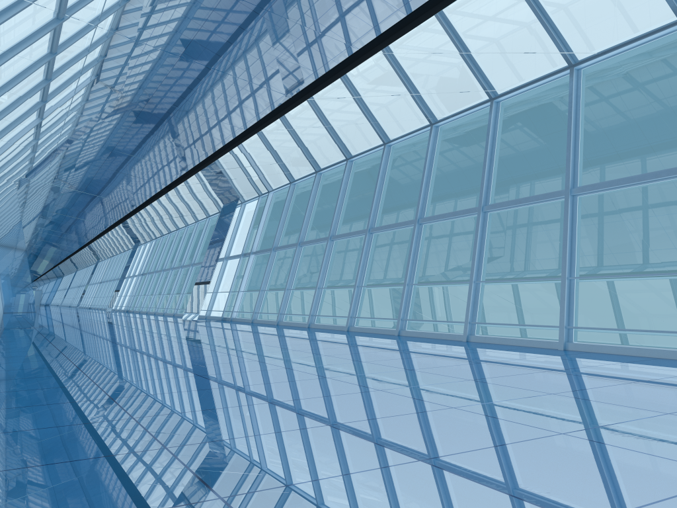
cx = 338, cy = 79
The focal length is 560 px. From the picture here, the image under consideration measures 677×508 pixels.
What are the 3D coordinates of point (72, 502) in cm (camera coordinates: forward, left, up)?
(227, 108, -172)

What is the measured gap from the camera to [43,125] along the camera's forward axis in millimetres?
11724

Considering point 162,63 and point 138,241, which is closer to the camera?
point 162,63

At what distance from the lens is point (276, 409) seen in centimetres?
407

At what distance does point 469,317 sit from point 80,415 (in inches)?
280

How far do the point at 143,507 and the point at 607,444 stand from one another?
92.4 inches

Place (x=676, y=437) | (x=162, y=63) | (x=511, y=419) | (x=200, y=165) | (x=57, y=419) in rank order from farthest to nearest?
1. (x=200, y=165)
2. (x=162, y=63)
3. (x=57, y=419)
4. (x=511, y=419)
5. (x=676, y=437)

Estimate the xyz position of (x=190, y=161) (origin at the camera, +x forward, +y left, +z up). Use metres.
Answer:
(12.48, 3.29, -1.83)

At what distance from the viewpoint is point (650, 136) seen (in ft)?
178

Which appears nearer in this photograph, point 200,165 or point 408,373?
point 408,373

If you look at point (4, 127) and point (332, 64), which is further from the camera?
point (4, 127)

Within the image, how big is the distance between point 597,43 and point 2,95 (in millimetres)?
10431

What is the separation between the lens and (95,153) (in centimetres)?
1308

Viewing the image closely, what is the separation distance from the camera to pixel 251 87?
8368 millimetres

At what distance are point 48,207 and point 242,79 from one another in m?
16.8

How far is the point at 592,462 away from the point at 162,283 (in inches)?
2116

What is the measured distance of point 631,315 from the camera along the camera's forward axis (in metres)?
48.2

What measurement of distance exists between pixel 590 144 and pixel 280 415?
55.3 metres

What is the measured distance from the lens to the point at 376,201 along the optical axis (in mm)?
14099

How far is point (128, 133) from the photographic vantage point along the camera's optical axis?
37.2ft

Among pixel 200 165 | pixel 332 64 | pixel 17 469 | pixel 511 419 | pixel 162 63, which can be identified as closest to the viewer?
pixel 17 469

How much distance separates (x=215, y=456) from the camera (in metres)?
2.90

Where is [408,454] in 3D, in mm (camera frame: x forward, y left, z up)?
(2866, -357, -1917)
